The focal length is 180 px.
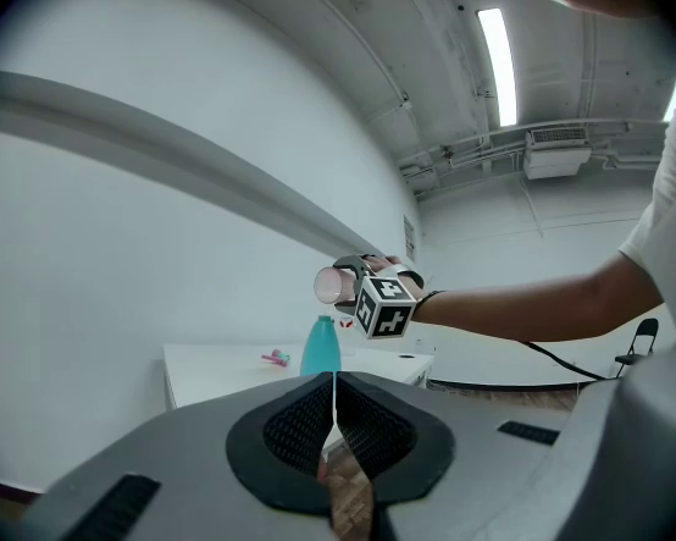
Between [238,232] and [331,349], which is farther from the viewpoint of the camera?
[238,232]

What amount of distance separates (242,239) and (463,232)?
9.106 ft

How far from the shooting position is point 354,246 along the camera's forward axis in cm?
138.6

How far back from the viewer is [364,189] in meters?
1.405

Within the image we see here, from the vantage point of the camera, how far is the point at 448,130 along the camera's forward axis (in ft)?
5.959

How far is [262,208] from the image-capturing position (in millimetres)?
847

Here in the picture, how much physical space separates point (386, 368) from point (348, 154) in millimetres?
1421

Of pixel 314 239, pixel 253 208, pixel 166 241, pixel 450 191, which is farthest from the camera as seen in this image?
pixel 450 191

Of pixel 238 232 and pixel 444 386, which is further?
pixel 444 386

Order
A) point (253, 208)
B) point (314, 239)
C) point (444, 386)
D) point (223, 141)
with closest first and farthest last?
1. point (223, 141)
2. point (253, 208)
3. point (314, 239)
4. point (444, 386)

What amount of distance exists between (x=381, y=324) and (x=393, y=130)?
2435 mm

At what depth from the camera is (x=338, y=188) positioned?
1128mm

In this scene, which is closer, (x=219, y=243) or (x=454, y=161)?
(x=219, y=243)

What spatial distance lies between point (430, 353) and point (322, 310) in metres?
1.777

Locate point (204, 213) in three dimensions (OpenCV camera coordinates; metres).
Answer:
(-0.530, -0.237, 0.628)

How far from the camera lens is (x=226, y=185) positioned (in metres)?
0.708

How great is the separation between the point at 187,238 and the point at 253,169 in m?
0.386

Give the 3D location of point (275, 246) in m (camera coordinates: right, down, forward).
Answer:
(-0.310, -0.123, 0.884)

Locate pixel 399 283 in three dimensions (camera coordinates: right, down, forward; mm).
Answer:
(97, 21, 282)

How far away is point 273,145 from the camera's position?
0.761 meters

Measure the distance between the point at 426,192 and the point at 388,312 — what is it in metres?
3.081

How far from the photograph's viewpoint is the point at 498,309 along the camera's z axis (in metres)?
0.229

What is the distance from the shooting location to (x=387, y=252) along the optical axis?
1564 millimetres
